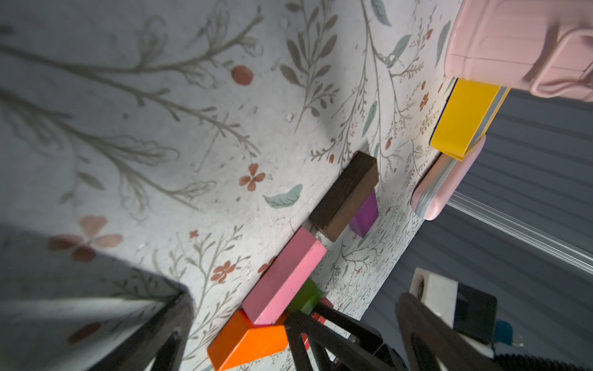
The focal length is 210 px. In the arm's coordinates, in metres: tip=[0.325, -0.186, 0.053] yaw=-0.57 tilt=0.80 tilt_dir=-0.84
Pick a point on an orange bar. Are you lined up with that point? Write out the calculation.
Orange bar: pixel (246, 342)
Where the gripper would land if lowered vertically: (250, 253)
Error right in the image ≈ -0.021 m
Error up in the image ≈ -0.049 m
Image right, in the arm's axes = (cos(yaw), sin(yaw)) = (cos(-0.57), sin(-0.57)) = (0.842, -0.540)
Image up, in the arm's axes = (-sin(yaw), cos(yaw)) = (0.540, 0.842)
Move = error right × image right + error up × image up = -0.021 × (0.842, -0.540) + (-0.049) × (0.540, 0.842) = (-0.044, -0.030) m
New position = tip + move = (0.325, -0.186) + (-0.044, -0.030) = (0.281, -0.216) m
Distance to move = √((-0.044)² + (-0.030)²) = 0.053 m
Lined up (within 0.02 m)? 0.053 ≥ 0.02, so no
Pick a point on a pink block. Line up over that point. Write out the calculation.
Pink block: pixel (266, 302)
Where the gripper would land if lowered vertically: (250, 253)
Error right in the image ≈ -0.002 m
Error up in the image ≈ -0.032 m
Image right, in the arm's axes = (cos(yaw), sin(yaw)) = (cos(-0.57), sin(-0.57)) = (0.842, -0.540)
Image up, in the arm's axes = (-sin(yaw), cos(yaw)) = (0.540, 0.842)
Move = error right × image right + error up × image up = -0.002 × (0.842, -0.540) + (-0.032) × (0.540, 0.842) = (-0.019, -0.026) m
New position = tip + move = (0.325, -0.186) + (-0.019, -0.026) = (0.306, -0.212) m
Distance to move = √((-0.019)² + (-0.026)²) = 0.032 m
Lined up before moving (within 0.02 m)? 0.032 ≥ 0.02, so no
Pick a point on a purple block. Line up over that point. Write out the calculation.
Purple block: pixel (367, 214)
Where the gripper would land if lowered vertically: (250, 253)
Error right in the image ≈ 0.107 m
Error up in the image ≈ -0.035 m (measured in the arm's xy plane; from this camera angle, the point appears above the landing spot)
Image right, in the arm's axes = (cos(yaw), sin(yaw)) = (cos(-0.57), sin(-0.57)) = (0.842, -0.540)
Image up, in the arm's axes = (-sin(yaw), cos(yaw)) = (0.540, 0.842)
Move = error right × image right + error up × image up = 0.107 × (0.842, -0.540) + (-0.035) × (0.540, 0.842) = (0.071, -0.087) m
New position = tip + move = (0.325, -0.186) + (0.071, -0.087) = (0.396, -0.273) m
Distance to move = √(0.071² + (-0.087)²) = 0.112 m
Lined up before moving (within 0.02 m)? 0.112 ≥ 0.02, so no
